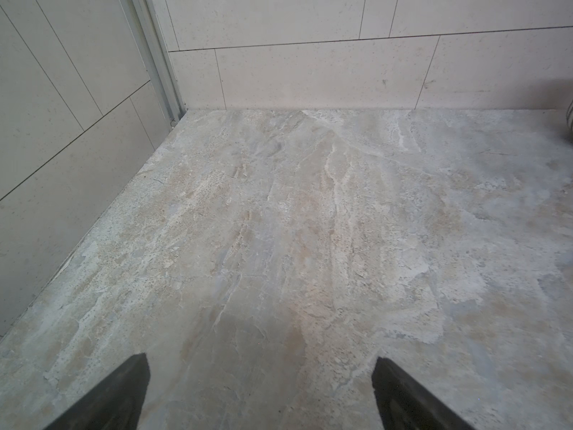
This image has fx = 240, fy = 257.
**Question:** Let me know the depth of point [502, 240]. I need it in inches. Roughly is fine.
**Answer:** I'd estimate 8 in.

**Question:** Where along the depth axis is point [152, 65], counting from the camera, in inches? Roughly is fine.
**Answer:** Approximately 14 in.

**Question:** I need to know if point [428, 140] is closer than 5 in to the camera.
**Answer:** nope

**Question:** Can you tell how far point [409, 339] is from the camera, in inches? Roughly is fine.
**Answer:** About 6 in.

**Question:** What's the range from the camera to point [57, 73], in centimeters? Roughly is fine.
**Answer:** I'd estimate 24 cm.

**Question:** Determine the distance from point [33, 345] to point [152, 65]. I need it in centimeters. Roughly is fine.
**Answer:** About 37 cm.

